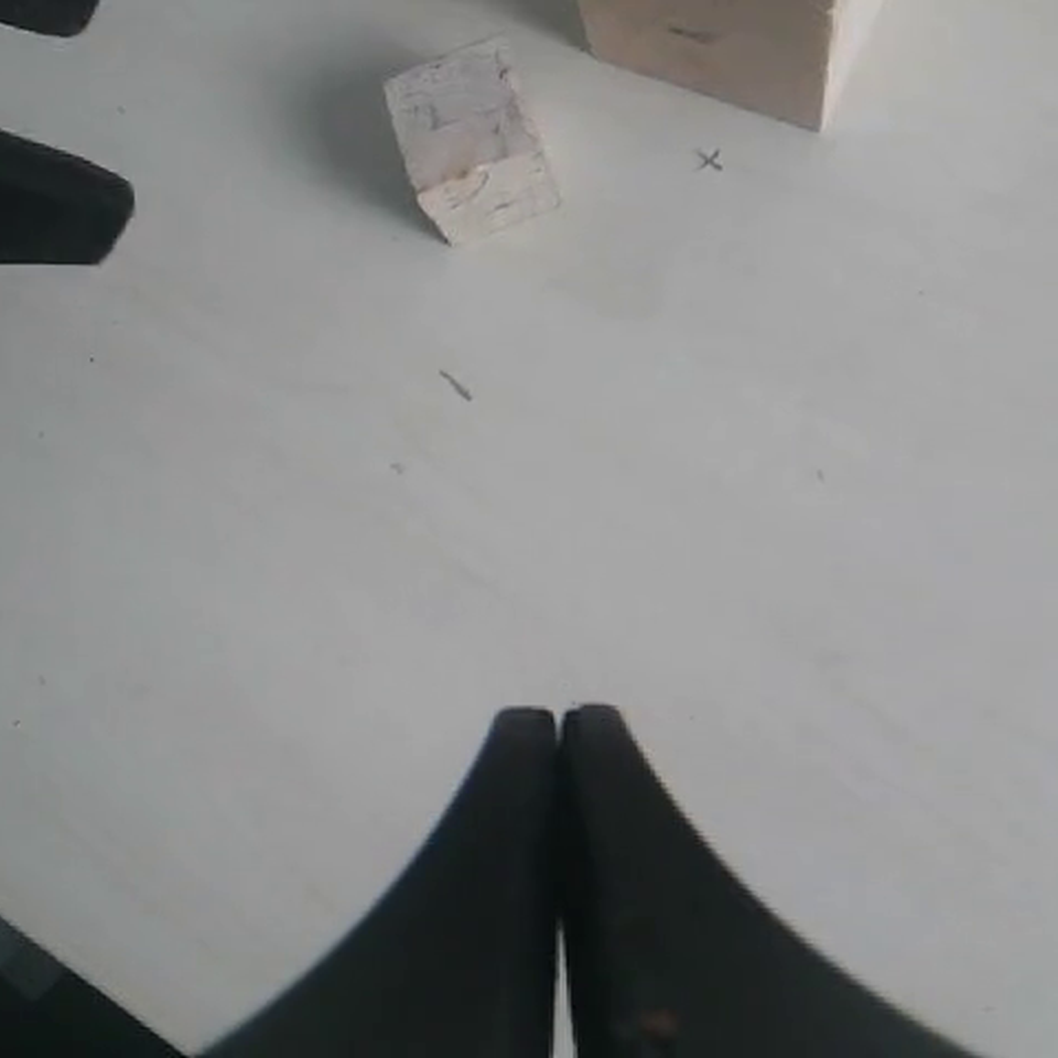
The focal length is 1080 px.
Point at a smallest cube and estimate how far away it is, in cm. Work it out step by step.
Pixel: (468, 137)
Edge pixels: (440, 61), (499, 229)
Size in pixels = √((499 − 440)² + (229 − 61)²) = 178 px
Physical size ≈ 5.3 cm
Distance = focal length × physical size / size in pixels = 1080 × 5.3 / 178 = 32.2 cm
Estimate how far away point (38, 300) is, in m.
0.386
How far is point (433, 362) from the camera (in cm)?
35.1
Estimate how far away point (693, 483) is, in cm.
32.7
